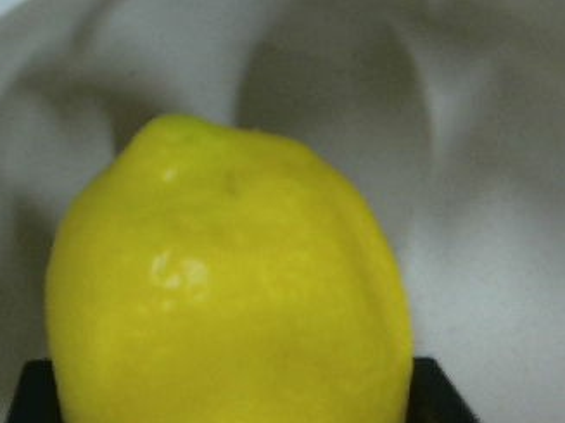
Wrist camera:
1. Give the sideways, vertical and forward/back distances from the fingertips to the bowl at column 524, row 135. [cm] Roughly is fine. Number only. Positive means left and down and forward.
[-6, -5, 0]
2. Figure out the distance from the fingertips to the lemon at column 228, row 323. [cm] Roughly is fine. Number only.
5
